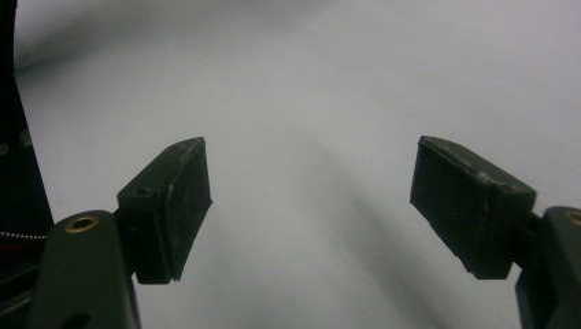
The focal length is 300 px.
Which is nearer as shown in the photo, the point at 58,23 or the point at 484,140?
the point at 484,140

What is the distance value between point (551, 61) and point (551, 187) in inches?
2.89

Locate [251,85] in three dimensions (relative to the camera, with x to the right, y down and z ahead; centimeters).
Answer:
(-2.6, -5.3, 20.3)

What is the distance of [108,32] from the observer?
0.29 metres

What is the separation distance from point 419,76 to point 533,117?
58mm

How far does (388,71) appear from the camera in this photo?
0.583 ft

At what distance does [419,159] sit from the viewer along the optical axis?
9.5cm

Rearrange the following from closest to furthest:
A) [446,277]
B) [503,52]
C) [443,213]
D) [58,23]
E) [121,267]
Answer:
[121,267] < [443,213] < [446,277] < [503,52] < [58,23]

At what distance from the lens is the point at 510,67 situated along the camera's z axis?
15.8 centimetres

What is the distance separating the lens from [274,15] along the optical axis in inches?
9.14

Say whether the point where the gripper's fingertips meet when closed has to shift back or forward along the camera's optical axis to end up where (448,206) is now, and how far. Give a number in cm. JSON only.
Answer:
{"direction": "back", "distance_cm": 3.0}

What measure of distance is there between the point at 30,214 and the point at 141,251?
7.62 inches

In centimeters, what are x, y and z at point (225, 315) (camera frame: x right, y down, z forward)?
(-3.0, 7.0, 13.6)

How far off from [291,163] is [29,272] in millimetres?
166

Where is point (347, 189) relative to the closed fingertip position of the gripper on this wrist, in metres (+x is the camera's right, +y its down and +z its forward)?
(0.020, 0.006, 0.037)

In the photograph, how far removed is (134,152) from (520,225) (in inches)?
8.21

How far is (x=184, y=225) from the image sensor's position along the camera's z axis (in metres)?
0.08

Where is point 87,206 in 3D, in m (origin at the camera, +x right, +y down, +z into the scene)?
(-0.131, 0.027, 0.191)

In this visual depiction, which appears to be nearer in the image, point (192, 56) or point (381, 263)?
point (381, 263)

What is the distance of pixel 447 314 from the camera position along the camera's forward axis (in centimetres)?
11.4

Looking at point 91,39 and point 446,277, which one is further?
point 91,39

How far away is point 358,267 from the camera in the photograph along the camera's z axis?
5.16 inches

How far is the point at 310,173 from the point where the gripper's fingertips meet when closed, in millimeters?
47

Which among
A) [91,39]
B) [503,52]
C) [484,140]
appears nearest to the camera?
[484,140]

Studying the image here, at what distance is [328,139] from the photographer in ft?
0.55

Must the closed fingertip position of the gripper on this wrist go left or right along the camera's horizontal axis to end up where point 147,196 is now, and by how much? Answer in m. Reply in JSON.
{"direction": "left", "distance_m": 0.041}

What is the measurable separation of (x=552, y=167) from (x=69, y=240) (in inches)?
6.91
